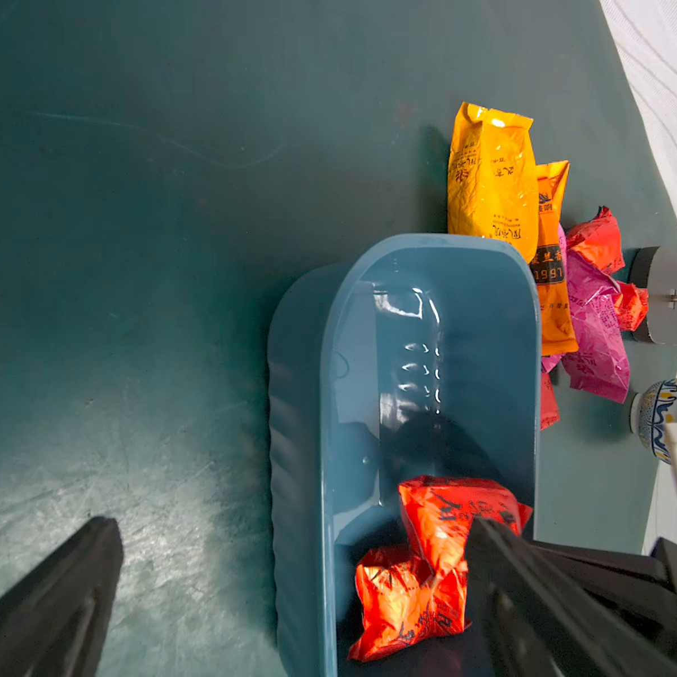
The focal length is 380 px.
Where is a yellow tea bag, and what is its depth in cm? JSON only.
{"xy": [490, 165], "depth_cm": 23.9}
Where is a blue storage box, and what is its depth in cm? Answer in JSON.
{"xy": [404, 342], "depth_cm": 24.5}
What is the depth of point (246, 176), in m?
0.185
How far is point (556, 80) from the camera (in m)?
0.347
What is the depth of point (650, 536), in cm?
55.4
